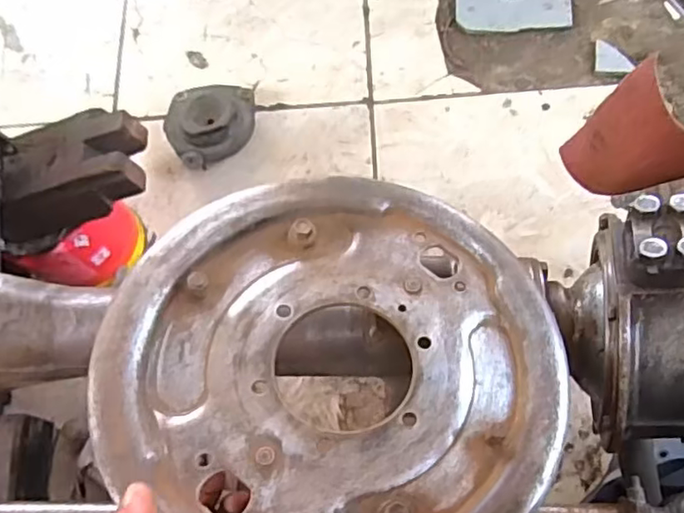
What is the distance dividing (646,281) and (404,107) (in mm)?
645

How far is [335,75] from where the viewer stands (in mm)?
1021

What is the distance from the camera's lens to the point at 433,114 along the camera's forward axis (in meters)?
0.963

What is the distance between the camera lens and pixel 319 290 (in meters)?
0.438

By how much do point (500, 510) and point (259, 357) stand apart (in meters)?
0.184

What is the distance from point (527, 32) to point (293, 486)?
87.4 cm

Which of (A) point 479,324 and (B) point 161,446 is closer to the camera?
(B) point 161,446

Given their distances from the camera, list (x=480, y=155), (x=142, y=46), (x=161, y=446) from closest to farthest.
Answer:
(x=161, y=446) → (x=480, y=155) → (x=142, y=46)

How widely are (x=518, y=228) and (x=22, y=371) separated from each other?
0.620 meters

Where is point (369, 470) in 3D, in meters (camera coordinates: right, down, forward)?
(0.018, 0.135, 0.368)

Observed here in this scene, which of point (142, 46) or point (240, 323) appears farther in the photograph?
point (142, 46)

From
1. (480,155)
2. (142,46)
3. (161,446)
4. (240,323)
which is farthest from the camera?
(142,46)

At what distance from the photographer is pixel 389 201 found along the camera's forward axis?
1.549ft

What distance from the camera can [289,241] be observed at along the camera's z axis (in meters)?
0.460

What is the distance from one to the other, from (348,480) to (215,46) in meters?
0.874

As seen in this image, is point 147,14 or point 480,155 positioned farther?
point 147,14

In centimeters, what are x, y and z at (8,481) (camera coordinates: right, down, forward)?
(-33.9, 23.8, 66.4)

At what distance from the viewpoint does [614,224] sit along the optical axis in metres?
0.457

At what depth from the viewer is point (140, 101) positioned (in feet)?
3.446

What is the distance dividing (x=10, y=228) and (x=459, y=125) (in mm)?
608

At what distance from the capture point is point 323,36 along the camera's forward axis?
1.057 meters

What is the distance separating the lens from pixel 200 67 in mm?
1063

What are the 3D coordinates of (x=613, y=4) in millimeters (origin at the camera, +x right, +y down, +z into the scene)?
(450, -409, 999)
